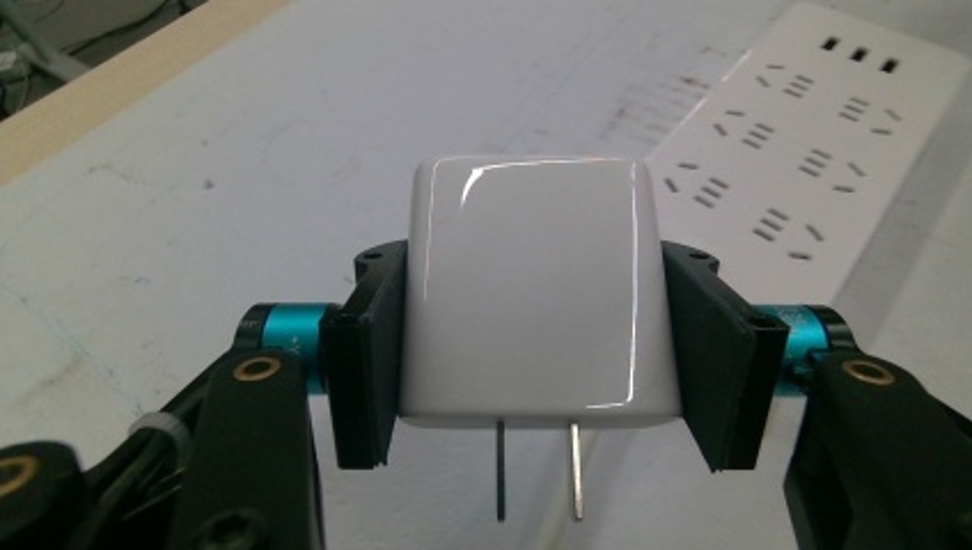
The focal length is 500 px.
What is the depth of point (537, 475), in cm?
17.4
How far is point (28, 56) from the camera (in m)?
1.34
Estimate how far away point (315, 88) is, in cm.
29.1
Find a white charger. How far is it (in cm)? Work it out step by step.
Position in the image: (537, 328)
Edges: (406, 339), (670, 339)
Size in the image = 670 - 406 = 264 px
True size: about 4.8 cm
Distance = focal length * true size / size in the image = 500 * 4.8 / 264 = 9.1 cm
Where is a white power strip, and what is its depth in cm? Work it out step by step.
Position in the image: (780, 166)
Edges: (714, 93), (891, 199)
Size in the image = sqrt((891 - 714)^2 + (199 - 93)^2) = 206 px
True size: about 8.4 cm
Distance = focal length * true size / size in the image = 500 * 8.4 / 206 = 20.4 cm
